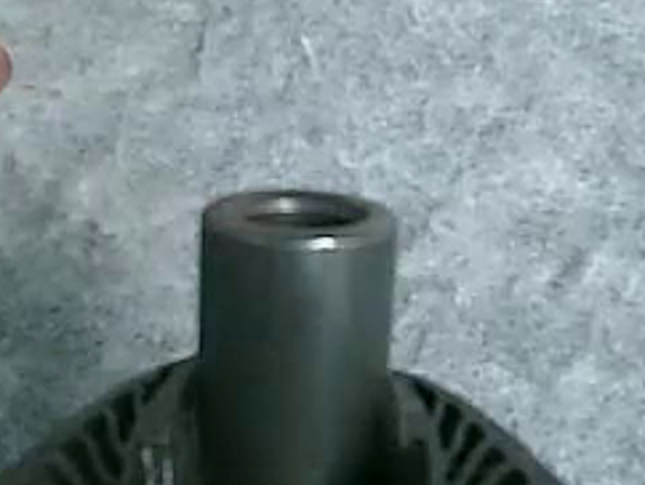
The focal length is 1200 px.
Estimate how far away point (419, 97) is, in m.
0.229
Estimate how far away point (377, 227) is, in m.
0.115
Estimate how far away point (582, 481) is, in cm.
18.9
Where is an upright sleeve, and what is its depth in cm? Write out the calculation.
Pixel: (297, 305)
Edge pixels: (200, 390), (389, 392)
Size in pixels = √((389 - 200)² + (392 - 390)²) = 189 px
Actual size ≈ 1.8 cm
Distance from the camera = focal length × actual size / size in pixels = 1200 × 1.8 / 189 = 11.4 cm
